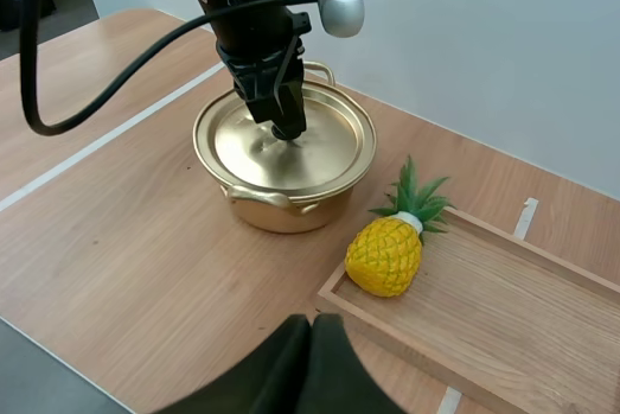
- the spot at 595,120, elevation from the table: 84 mm
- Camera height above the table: 357 mm
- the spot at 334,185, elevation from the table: 72 mm
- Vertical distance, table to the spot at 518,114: 57 mm
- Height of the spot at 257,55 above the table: 177 mm
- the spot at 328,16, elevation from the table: 220 mm
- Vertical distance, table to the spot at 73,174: 0 mm
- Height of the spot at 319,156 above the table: 73 mm
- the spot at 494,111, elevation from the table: 48 mm
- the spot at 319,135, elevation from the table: 75 mm
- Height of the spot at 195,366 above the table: 0 mm
